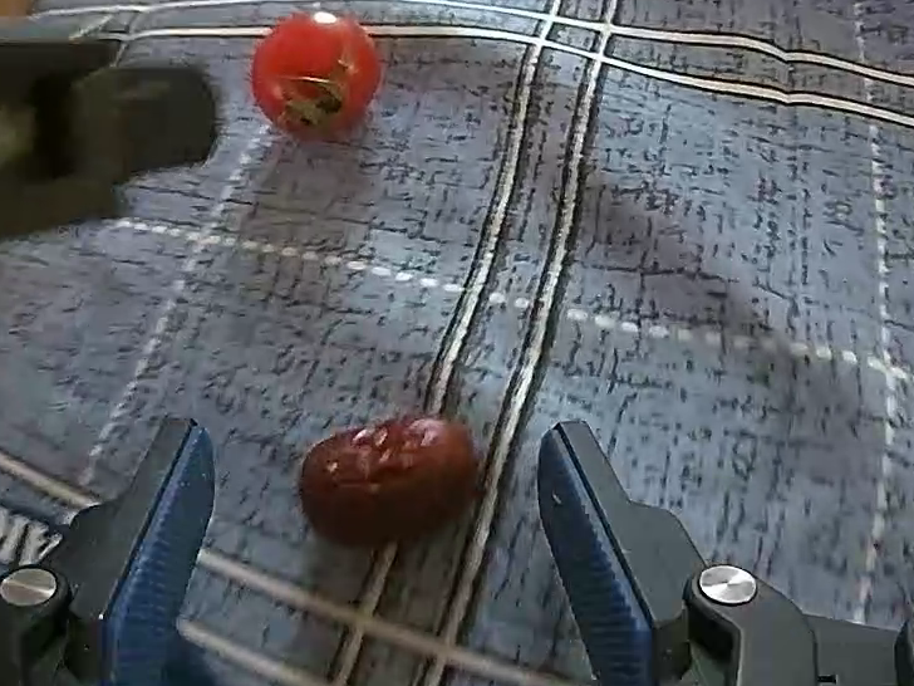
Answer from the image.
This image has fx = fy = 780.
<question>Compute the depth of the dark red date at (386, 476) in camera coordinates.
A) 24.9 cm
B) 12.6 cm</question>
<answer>B) 12.6 cm</answer>
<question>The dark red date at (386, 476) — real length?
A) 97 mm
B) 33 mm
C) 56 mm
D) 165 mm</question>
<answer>B) 33 mm</answer>
